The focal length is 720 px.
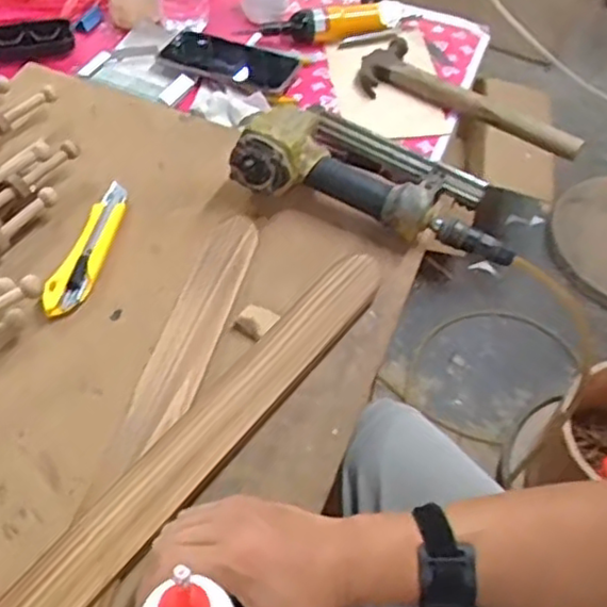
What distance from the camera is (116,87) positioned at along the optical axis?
0.789m

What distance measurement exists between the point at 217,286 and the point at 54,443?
0.191m

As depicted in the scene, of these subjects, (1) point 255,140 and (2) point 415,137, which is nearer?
(1) point 255,140

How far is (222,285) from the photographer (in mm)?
652

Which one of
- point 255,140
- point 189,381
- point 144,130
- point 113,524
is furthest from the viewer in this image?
point 144,130

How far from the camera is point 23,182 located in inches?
25.63

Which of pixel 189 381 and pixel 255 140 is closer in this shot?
pixel 189 381

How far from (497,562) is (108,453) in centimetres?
29.0

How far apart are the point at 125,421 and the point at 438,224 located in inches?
12.85

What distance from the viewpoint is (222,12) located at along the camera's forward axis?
3.031 ft

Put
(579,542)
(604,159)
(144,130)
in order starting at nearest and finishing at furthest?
(579,542), (144,130), (604,159)

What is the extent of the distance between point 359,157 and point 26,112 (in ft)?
1.130

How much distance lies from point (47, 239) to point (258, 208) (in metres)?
0.200

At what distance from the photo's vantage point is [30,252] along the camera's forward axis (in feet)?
2.135

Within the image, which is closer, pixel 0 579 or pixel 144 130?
pixel 0 579

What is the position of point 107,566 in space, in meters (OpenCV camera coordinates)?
(-0.135, 0.180, 0.501)

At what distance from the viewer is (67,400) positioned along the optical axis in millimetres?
582

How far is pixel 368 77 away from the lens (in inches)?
31.97

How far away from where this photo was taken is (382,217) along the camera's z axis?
678 millimetres

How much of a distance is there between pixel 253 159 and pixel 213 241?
0.085 metres

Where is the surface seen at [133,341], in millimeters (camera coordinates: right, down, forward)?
(-145, 32, 618)

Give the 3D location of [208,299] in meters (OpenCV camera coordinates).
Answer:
(-0.085, -0.003, 0.641)

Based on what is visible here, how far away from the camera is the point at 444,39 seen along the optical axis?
0.894 meters
